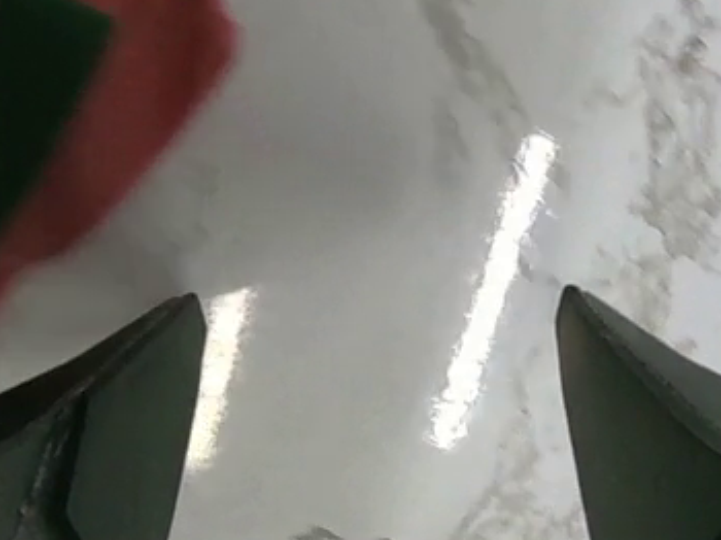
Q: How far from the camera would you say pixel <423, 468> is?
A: About 0.20 m.
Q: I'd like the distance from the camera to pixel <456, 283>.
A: About 0.18 m.
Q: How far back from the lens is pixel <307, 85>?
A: About 0.15 m.
